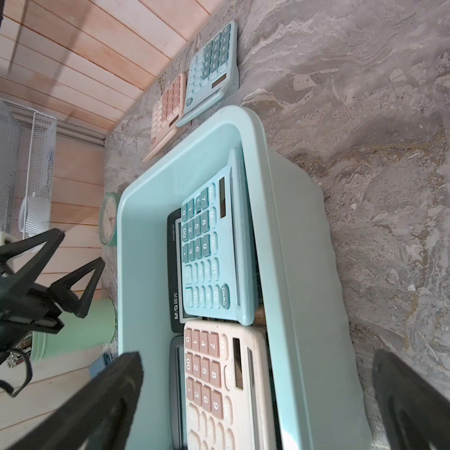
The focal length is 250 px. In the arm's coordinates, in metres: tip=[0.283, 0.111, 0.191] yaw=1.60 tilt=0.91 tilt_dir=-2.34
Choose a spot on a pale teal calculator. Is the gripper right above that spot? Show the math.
Pale teal calculator: at (217, 231)
Where the gripper would land: (393, 304)
Gap right in the image ≈ -0.104 m
Gap up in the image ≈ 0.058 m
Image right, in the arm's axes = (cos(yaw), sin(yaw)) = (cos(1.60), sin(1.60)) = (-0.029, 1.000)
Image up, in the arm's axes = (-sin(yaw), cos(yaw)) = (-1.000, -0.029)
Move = gap right * image right + gap up * image up = -0.104 * (-0.029, 1.000) + 0.058 * (-1.000, -0.029) = (-0.055, -0.106) m
Goal = tip + move = (0.283, 0.111) + (-0.055, -0.106) = (0.228, 0.005) m
Length of the move = sqrt((-0.055)^2 + (-0.106)^2) = 0.119 m
Lined up (within 0.02 m)? 0.119 >= 0.02, so no
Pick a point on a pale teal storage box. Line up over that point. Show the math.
Pale teal storage box: at (319, 394)
Where the gripper would land: (393, 304)
Gap right in the image ≈ -0.017 m
Gap up in the image ≈ -0.041 m
Image right, in the arm's axes = (cos(yaw), sin(yaw)) = (cos(1.60), sin(1.60)) = (-0.029, 1.000)
Image up, in the arm's axes = (-sin(yaw), cos(yaw)) = (-1.000, -0.029)
Move = gap right * image right + gap up * image up = -0.017 * (-0.029, 1.000) + (-0.041) * (-1.000, -0.029) = (0.041, -0.016) m
Goal = tip + move = (0.283, 0.111) + (0.041, -0.016) = (0.324, 0.095) m
Length of the move = sqrt(0.041^2 + (-0.016)^2) = 0.044 m
Lined up before moving (within 0.02 m)? 0.044 >= 0.02, so no
